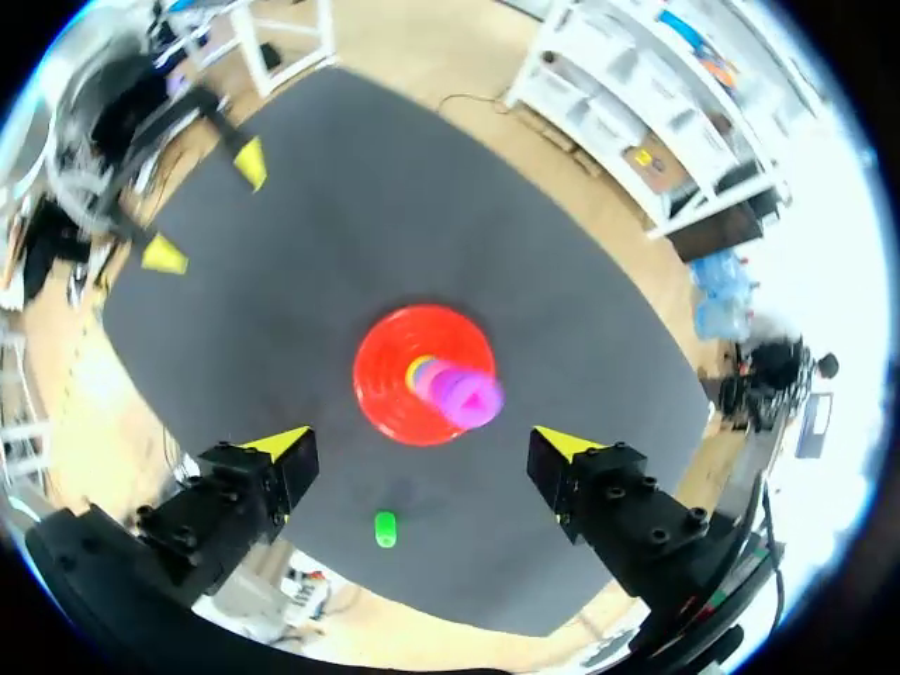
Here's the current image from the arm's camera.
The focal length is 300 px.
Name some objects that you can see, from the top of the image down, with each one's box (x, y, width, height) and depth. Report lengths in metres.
white storage bin: [526, 66, 62, 51]; 0.968 m
white storage bin: [585, 87, 63, 62]; 0.893 m
white shelf: [522, 89, 146, 136]; 1.101 m
cardboard box: [515, 105, 32, 29]; 1.153 m
white storage bin: [579, 107, 54, 49]; 1.002 m
cardboard box: [541, 124, 34, 29]; 1.153 m
cardboard box: [623, 132, 66, 62]; 0.965 m
cardboard box: [572, 149, 30, 28]; 1.164 m
red plate: [353, 305, 142, 141]; 0.340 m

